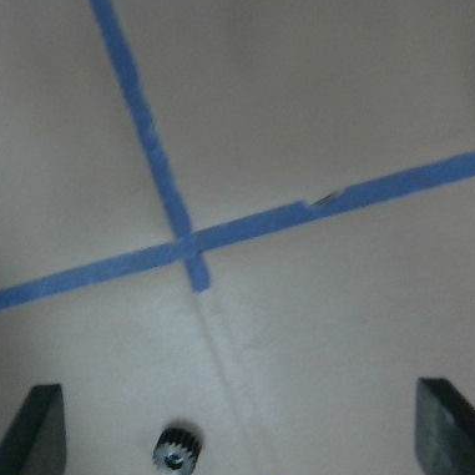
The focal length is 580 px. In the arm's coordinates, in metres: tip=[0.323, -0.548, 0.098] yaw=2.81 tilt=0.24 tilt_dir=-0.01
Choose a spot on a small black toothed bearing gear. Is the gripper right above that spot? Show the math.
Small black toothed bearing gear: at (175, 454)
Going straight down, the gripper lands at: (271, 275)
Gap right in the image ≈ -0.046 m
Gap up in the image ≈ -0.095 m
Image right, in the arm's axes = (cos(yaw), sin(yaw)) = (cos(2.81), sin(2.81)) = (-0.946, 0.326)
Image up, in the arm's axes = (-sin(yaw), cos(yaw)) = (-0.326, -0.946)
Move = gap right × image right + gap up × image up = -0.046 × (-0.946, 0.326) + (-0.095) × (-0.326, -0.946) = (0.074, 0.075) m
New position = tip + move = (0.323, -0.548) + (0.074, 0.075) = (0.397, -0.473) m
Distance to move = √(0.074² + 0.075²) = 0.105 m
Lined up (within 0.02 m)? 0.105 ≥ 0.02, so no
